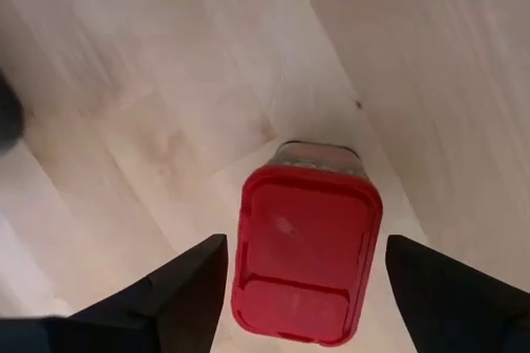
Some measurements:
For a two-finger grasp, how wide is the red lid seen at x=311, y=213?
4.5 cm
